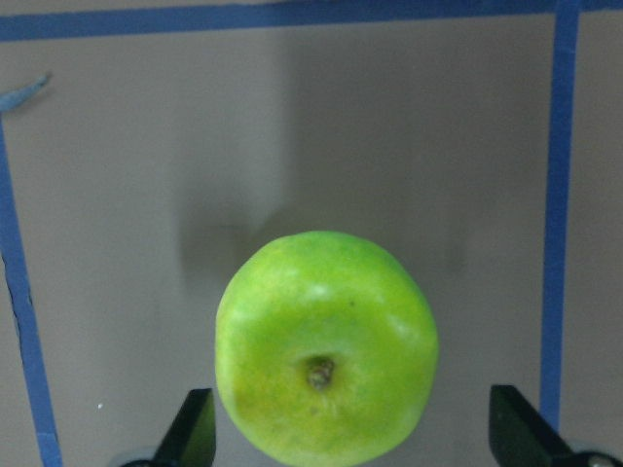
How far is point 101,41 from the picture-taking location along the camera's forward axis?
6.82 inches

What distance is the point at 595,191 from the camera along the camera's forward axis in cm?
19.1

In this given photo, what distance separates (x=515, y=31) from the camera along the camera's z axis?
17.7 centimetres

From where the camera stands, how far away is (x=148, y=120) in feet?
0.589

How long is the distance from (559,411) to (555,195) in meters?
0.104

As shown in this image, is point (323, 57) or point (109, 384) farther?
point (109, 384)

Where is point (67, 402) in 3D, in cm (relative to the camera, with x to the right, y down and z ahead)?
(-11.3, 7.7, 20.4)

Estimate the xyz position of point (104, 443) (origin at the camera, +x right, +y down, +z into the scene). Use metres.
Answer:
(-0.098, 0.098, 0.208)

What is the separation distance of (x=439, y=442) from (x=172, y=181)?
171mm

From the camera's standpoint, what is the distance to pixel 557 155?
0.615 ft

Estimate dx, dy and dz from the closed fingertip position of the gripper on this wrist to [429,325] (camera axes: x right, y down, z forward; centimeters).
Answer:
(2.9, -2.5, 0.0)

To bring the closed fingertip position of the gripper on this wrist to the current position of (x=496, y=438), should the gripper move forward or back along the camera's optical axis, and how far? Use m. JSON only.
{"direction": "back", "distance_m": 0.021}

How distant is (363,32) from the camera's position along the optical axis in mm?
176

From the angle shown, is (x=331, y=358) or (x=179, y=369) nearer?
(x=331, y=358)

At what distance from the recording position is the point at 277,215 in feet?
0.620

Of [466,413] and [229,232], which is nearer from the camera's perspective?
[229,232]

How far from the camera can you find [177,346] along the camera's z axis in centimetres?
20.0

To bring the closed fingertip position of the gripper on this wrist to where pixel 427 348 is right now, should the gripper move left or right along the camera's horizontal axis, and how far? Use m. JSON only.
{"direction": "right", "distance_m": 0.027}

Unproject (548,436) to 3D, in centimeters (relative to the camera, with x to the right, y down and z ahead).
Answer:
(5.8, 5.1, 11.3)

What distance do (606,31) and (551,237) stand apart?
85 mm

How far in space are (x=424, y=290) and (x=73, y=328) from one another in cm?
15.5

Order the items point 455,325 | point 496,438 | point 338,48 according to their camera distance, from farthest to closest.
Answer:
point 455,325
point 338,48
point 496,438

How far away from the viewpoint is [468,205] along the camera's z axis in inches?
7.52

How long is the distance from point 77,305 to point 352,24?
164mm

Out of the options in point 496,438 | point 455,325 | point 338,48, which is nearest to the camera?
point 496,438

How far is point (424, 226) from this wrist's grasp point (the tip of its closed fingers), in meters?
0.077

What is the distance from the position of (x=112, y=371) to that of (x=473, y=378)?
16.4cm
